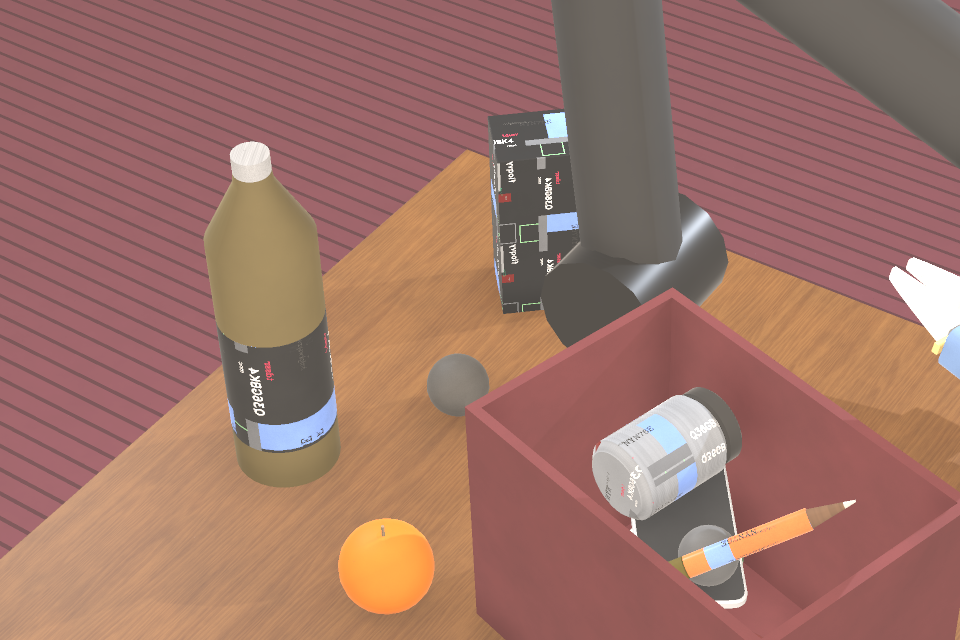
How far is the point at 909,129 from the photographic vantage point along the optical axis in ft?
4.948

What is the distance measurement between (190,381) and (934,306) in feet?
5.203

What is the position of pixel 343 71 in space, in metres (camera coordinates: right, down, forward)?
(-0.232, -0.423, 3.762)

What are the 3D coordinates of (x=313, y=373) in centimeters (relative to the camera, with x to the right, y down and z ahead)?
(-13.3, 4.3, 176.4)

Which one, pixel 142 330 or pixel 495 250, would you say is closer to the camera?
pixel 495 250

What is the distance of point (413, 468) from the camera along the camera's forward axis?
1840 mm

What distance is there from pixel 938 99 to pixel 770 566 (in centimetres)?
42.4

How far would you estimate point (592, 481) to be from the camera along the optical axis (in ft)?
5.615

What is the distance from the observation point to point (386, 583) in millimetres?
1675

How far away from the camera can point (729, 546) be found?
1508 millimetres

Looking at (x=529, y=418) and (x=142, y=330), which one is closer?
(x=529, y=418)

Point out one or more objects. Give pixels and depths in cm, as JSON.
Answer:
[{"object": "ball", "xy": [456, 383], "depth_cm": 184.9}, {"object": "bottle", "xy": [272, 326], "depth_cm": 171.3}]

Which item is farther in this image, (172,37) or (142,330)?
(172,37)

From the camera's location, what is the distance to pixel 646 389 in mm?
1695

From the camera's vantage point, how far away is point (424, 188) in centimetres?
212.8

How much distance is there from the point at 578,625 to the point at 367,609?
19.5cm

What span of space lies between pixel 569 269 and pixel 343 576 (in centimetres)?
29.8

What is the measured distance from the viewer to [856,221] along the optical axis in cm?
340.2
